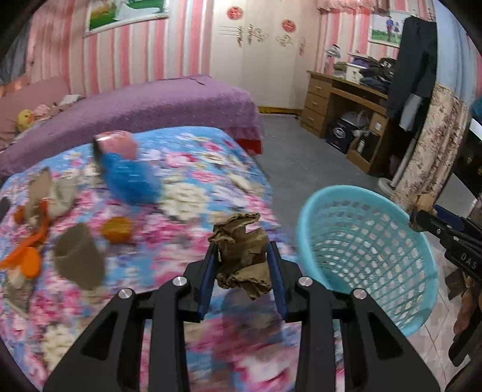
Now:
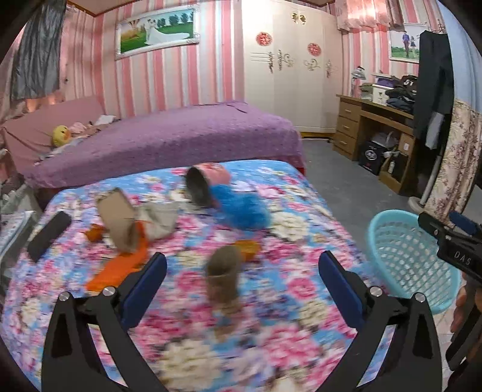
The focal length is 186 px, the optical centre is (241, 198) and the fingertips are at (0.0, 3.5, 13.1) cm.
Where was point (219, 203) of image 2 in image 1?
[107, 174]
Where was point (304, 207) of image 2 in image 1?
[213, 177]
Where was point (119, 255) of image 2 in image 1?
[31, 234]
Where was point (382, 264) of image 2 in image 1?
[312, 254]
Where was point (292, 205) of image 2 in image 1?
[198, 174]
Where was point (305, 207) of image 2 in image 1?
[215, 176]
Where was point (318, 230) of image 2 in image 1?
[221, 207]
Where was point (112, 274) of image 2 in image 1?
[15, 254]
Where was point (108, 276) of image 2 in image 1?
[12, 255]
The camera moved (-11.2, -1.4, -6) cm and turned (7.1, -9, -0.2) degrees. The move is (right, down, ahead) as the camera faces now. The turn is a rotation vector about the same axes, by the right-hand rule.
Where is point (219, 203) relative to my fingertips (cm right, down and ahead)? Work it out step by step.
Same point in image 1: (107, 174)
Lens distortion: too large to triangulate
Depth ≈ 28.7 cm
Right of the camera = (x − centre x) × depth ÷ focal length = (219 − 241) × 28.7 ÷ 186 = -3.4 cm
Down from the camera = (y − centre y) × depth ÷ focal length = (203 − 198) × 28.7 ÷ 186 = 0.8 cm
From the fingertips = (right, down, depth) − fingertips = (-3.4, 0.8, 28.7) − (0.0, 3.5, 13.1) = (-3.4, -2.7, 15.6) cm
Is that point where the fingertips would close? no
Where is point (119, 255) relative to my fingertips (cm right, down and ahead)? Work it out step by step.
Same point in image 1: (31, 234)
Lens distortion: too large to triangulate
Depth ≈ 23.5 cm
Right of the camera ≈ -19.1 cm
Down from the camera ≈ 8.9 cm
From the fingertips = (right, down, depth) − fingertips = (-19.1, 8.9, 23.5) − (0.0, 3.5, 13.1) = (-19.1, 5.4, 10.4) cm
Is that point where the fingertips would close? no
